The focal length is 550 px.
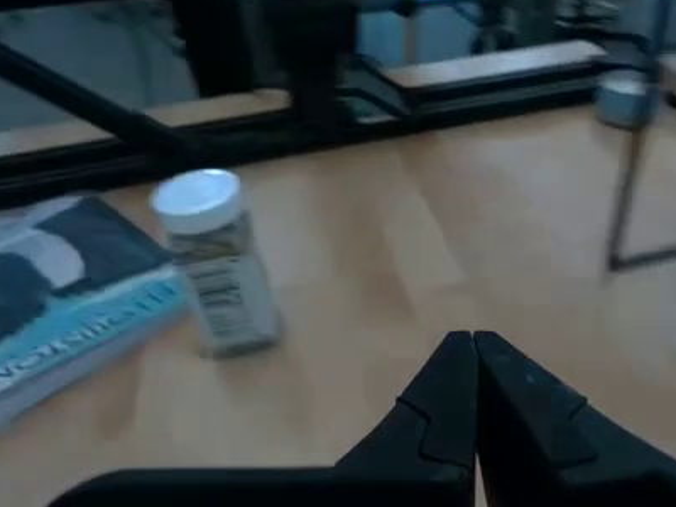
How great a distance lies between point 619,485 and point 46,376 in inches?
14.44

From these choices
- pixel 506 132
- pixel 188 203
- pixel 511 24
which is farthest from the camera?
pixel 511 24

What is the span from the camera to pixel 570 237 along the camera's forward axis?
0.393m

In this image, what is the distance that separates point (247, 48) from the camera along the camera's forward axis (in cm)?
90.7

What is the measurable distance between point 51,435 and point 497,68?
58.3 cm

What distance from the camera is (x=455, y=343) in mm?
96

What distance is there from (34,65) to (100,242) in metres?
0.158

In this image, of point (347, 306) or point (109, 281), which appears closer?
point (347, 306)

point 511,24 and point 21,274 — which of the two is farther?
point 511,24

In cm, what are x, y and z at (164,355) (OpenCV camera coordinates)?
(-10.6, 6.4, 36.2)

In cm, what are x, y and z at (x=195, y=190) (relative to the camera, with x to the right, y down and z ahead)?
(-7.3, -3.3, 30.1)

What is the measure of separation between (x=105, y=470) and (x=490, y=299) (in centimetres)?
24.1

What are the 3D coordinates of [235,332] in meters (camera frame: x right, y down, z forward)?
(-0.059, 0.047, 0.337)

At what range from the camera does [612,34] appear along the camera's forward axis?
8.650 ft

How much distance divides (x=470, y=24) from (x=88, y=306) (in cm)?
320.3

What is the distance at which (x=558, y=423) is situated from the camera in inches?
2.51

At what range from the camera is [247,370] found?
1.119 ft

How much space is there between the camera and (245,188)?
51.3cm

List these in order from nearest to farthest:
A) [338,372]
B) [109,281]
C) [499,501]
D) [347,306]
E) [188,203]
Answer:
[499,501] < [188,203] < [338,372] < [347,306] < [109,281]

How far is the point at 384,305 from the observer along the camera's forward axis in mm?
368

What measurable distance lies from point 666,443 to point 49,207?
510 millimetres

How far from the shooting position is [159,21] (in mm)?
908

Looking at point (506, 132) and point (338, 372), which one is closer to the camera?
point (338, 372)
